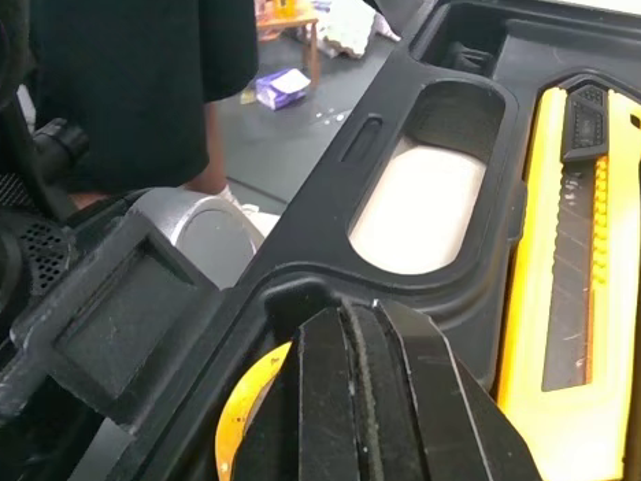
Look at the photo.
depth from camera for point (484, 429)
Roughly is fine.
Its depth is about 6cm.
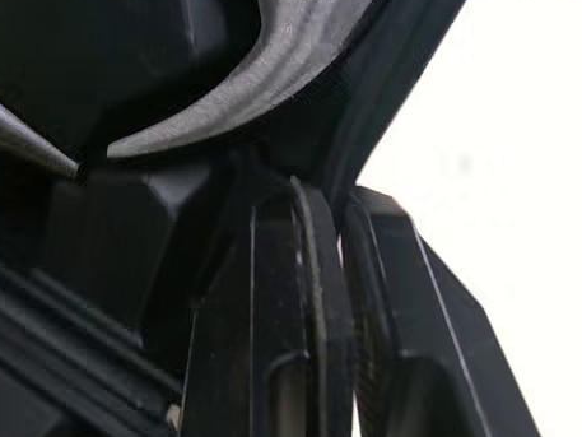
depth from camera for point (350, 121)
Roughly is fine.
Its depth is about 8cm.
